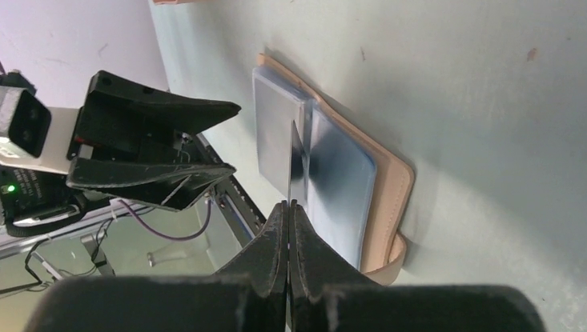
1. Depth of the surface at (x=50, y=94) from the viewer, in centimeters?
76.1
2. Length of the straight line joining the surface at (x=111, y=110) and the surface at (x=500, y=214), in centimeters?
29.9
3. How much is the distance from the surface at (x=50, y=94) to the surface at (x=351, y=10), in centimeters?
83.1
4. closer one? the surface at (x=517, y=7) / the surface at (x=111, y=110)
surface at (x=517, y=7)
